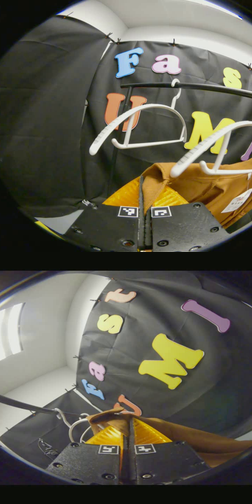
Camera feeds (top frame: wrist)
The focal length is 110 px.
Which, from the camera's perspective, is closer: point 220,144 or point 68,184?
point 220,144

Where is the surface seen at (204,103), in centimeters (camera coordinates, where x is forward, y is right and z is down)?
(58.3, 48.8, -16.8)

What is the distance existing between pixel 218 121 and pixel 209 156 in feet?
0.888

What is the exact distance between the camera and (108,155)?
0.880 m

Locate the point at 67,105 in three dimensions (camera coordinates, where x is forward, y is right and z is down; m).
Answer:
(0.702, -0.420, -0.162)

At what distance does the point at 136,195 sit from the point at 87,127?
0.863 metres

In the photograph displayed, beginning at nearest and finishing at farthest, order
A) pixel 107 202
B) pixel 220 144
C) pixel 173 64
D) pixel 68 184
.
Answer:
pixel 107 202 → pixel 220 144 → pixel 173 64 → pixel 68 184

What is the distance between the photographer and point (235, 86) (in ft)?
1.527

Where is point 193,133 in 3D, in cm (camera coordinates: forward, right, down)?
(60.4, 41.1, 5.0)

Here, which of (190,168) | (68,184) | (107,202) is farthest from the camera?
(68,184)

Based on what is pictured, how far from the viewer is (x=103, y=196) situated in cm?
99.6

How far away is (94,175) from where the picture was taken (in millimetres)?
928

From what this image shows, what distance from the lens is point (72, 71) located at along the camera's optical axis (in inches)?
25.30

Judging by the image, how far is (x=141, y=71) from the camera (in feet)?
2.380

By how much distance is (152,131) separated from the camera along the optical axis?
69.8 cm

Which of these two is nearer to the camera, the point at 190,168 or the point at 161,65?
the point at 190,168

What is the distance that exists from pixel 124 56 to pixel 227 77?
82.2 cm

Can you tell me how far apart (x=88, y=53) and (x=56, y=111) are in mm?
538

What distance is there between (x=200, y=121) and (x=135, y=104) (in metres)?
0.431

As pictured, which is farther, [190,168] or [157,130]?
[157,130]

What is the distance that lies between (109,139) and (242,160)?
1.051 metres

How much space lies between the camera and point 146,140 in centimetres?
71.2

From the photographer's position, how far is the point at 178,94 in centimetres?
25.2
